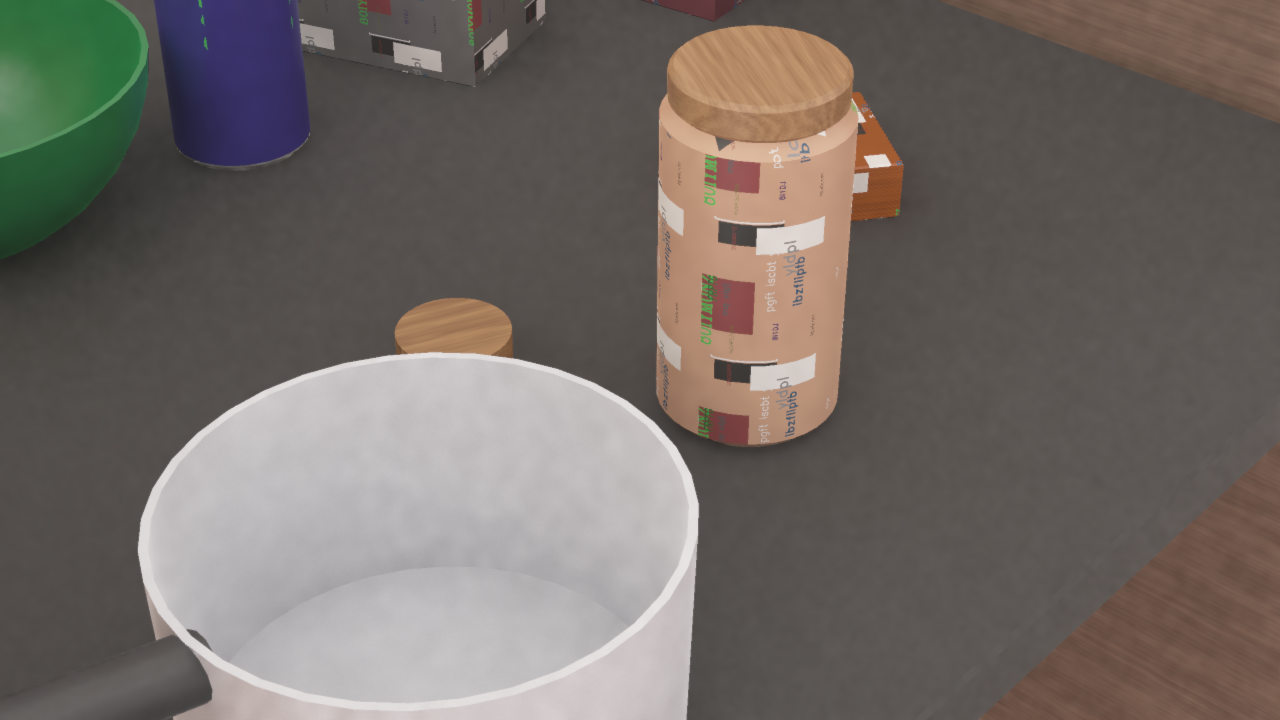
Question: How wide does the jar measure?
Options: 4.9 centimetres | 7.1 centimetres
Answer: 7.1 centimetres

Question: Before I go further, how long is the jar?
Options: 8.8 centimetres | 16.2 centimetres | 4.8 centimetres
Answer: 16.2 centimetres

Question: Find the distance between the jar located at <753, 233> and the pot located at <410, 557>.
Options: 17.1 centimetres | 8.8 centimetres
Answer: 17.1 centimetres

